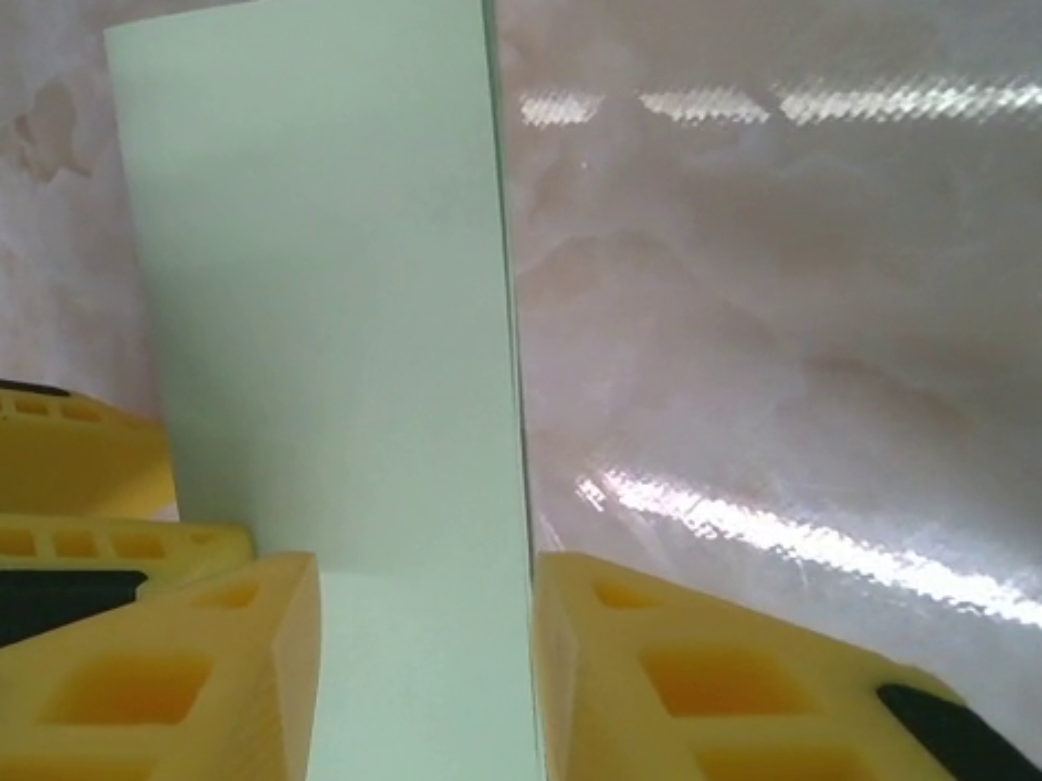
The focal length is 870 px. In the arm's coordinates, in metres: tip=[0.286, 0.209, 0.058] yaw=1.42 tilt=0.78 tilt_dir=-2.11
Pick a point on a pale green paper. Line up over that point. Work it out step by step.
Pale green paper: pixel (313, 153)
Going straight down, the gripper lands at: (646, 460)
Gap right in the picture: about -0.063 m
Gap up in the picture: about 0.043 m
Picture right, in the arm's axes = (cos(yaw), sin(yaw)) = (cos(1.42), sin(1.42)) = (0.150, 0.989)
Picture up, in the arm's axes = (-sin(yaw), cos(yaw)) = (-0.989, 0.150)
Move = gap right * picture right + gap up * picture up = -0.063 * (0.150, 0.989) + 0.043 * (-0.989, 0.150) = (-0.052, -0.056) m
Goal = tip + move = (0.286, 0.209) + (-0.052, -0.056) = (0.234, 0.153) m
Length of the move = sqrt((-0.052)^2 + (-0.056)^2) = 0.076 m
Already lined up (within 0.02 m)? 0.076 >= 0.02, so no
